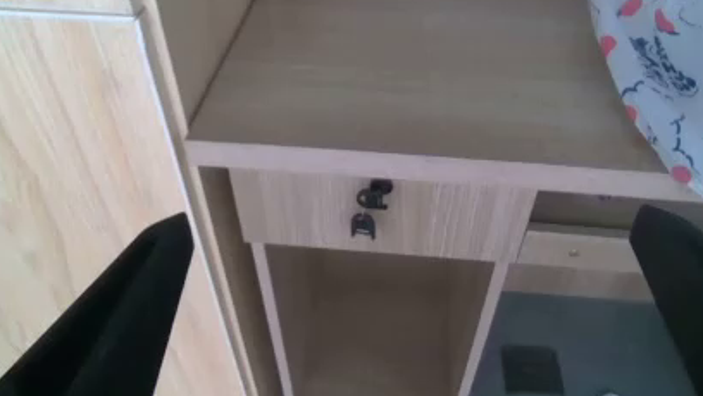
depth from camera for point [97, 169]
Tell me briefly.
Looks like 551 mm.

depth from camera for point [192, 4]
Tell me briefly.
Looks like 527 mm.

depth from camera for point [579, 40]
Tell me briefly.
Looks like 657 mm.

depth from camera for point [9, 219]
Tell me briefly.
Looks like 611 mm.

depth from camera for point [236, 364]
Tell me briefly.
Looks like 778 mm.

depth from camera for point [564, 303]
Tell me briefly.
Looks like 1229 mm.

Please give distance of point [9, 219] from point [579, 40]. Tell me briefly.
Around 657 mm.

